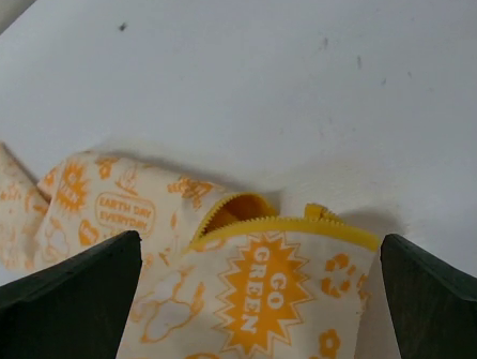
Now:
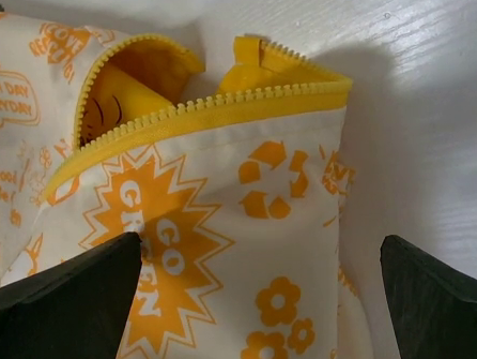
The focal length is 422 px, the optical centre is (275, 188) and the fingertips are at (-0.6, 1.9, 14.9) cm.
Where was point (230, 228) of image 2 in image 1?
[314, 290]
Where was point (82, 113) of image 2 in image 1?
[204, 228]
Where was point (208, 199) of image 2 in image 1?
[307, 271]
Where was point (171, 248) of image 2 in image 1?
[277, 291]
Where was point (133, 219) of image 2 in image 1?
[258, 268]
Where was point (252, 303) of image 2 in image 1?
[317, 338]
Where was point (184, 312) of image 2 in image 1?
[271, 333]
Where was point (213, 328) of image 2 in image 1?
[288, 348]
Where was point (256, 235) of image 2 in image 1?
[325, 300]
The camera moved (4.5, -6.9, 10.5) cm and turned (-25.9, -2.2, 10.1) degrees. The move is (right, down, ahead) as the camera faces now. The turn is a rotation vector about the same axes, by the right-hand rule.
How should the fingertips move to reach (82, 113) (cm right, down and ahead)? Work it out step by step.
In image 1: (204, 228)
Lens distortion: small
Without the rotation = (204, 228) rotated by (25.9, 2.2, -10.1) degrees = (208, 43)
Disparity in x = 208 - 82 = 126 px
Pixels from centre = 208 - 275 = -67 px
Depth = (focal length × move right - pixels from centre × move ahead) / disparity = (422 × 4.5 - (-67) × 10.5) / 126 = (1899 - (-703.5)) / 126 = 2602.5 / 126 = 20.7 cm
Right of the camera = (x - centre x) × depth / focal length = (82 - 275) × 20.7 / 422 = -9.5 cm
Down from the camera = (y - centre y) × depth / focal length = (113 - 188) × 20.7 / 422 = -3.7 cm
Offset = (right, down, depth) - fingertips = (-9.5, -3.7, 20.7) - (-0.6, 1.9, 14.9) = (-8.9, -5.6, 5.8) cm
Between the fingers? no
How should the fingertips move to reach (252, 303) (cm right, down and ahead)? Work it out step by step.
In image 1: (317, 338)
Lens distortion: small
Without the rotation = (317, 338) rotated by (25.9, 2.2, -10.1) degrees = (339, 132)
Disparity in y = 132 - 303 = -171 px
Pixels from centre = 132 - 188 = -56 px
Depth = (focal length × move down - pixels from centre × move ahead) / disparity = (422 × (-6.9) - (-56) × 10.5) / (-171) = (-2911.8 - (-588)) / (-171) = -2323.8 / (-171) = 13.6 cm
Right of the camera = (x - centre x) × depth / focal length = (252 - 275) × 13.6 / 422 = -0.7 cm
Down from the camera = (y - centre y) × depth / focal length = (303 - 188) × 13.6 / 422 = 3.7 cm
Offset = (right, down, depth) - fingertips = (-0.7, 3.7, 13.6) - (-0.6, 1.9, 14.9) = (-0.1, 1.8, -1.3) cm
Between the fingers? yes
